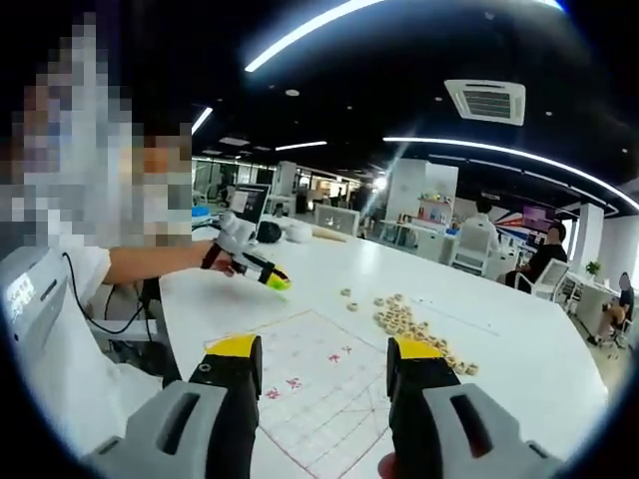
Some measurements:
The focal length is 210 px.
Which of the monitor @ [248, 204] and the chessboard sheet @ [319, 374] is at the greater distance from the camera?
Answer:
monitor
Estimate how far from the lens the surface at [441, 111] is. [cm] Just the number.
Answer:
229.8
What distance is the surface at [502, 255] from the camera at, in cm? Just the number.
Answer:
208.5
I'd like the distance from the camera to the surface at [347, 349]. [cm] Just the number.
Answer:
33.5
Is the surface at [304, 307] farther from the camera than the surface at [420, 337]?
Answer:
yes
Say which is more distant from the camera: the surface at [194, 336] or the surface at [352, 322].
Answer:
surface at [352, 322]
Distance, the surface at [347, 349] to the surface at [304, 307], in cm? Just the number.
Answer:
15.9
